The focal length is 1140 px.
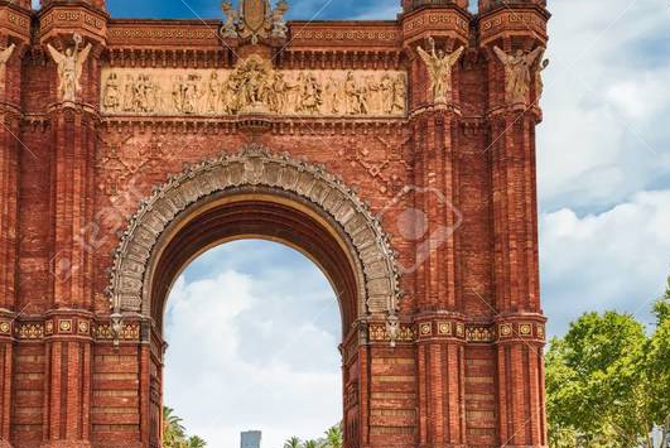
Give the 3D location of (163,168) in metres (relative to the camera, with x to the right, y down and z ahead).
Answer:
(-5.40, -1.75, 35.59)

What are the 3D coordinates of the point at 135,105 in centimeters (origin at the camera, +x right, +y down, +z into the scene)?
(-631, -376, 3572)

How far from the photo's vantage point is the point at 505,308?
34.8 m

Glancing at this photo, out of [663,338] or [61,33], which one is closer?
[61,33]

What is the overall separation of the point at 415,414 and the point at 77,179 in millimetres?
12434

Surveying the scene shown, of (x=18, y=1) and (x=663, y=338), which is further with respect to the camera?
(x=663, y=338)

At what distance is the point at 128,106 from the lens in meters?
35.7

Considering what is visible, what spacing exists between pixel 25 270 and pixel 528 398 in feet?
51.2

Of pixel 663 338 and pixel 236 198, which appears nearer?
pixel 236 198

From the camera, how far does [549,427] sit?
6182cm

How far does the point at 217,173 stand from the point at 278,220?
13.0ft

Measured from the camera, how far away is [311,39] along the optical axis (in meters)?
36.1

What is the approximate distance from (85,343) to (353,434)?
968 cm

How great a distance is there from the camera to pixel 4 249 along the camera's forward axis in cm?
3398

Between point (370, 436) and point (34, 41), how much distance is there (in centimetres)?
1609

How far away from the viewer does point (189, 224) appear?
1458 inches

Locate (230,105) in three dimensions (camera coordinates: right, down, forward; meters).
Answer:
(-3.31, -3.76, 35.87)

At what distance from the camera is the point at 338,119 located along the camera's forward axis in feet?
118

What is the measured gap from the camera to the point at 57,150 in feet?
113

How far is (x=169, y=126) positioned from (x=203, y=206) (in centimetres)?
274

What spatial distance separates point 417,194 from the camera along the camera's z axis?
3556cm
